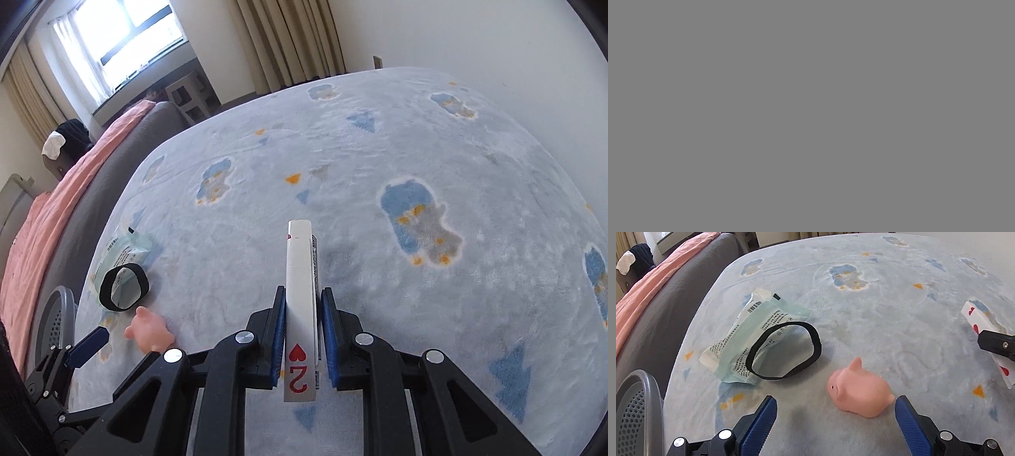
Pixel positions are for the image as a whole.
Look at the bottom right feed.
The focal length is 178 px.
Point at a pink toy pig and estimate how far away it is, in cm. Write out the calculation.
Location: (859, 394)
Edge pixels: (840, 369), (878, 415)
Apparent span = √((878 − 840)² + (415 − 369)²) = 60 px
Physical span ≈ 4.2 cm
Depth = focal length × physical span ÷ apparent span = 178 × 4.2 ÷ 60 = 12.5 cm
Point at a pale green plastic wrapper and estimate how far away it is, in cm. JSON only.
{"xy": [745, 338], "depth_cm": 14.3}
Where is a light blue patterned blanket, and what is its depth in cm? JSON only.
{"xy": [892, 298], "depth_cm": 21.4}
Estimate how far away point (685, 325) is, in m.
0.40
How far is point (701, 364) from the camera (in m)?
0.17
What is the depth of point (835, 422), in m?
0.13
